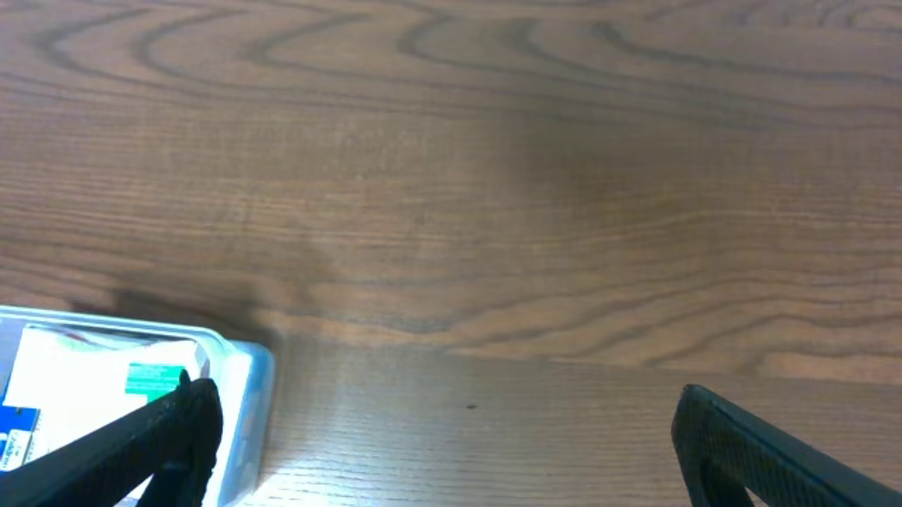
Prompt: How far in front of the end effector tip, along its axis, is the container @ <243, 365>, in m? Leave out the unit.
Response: 0.179

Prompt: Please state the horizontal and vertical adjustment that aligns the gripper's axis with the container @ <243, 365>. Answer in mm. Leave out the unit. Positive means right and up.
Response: -141, -129

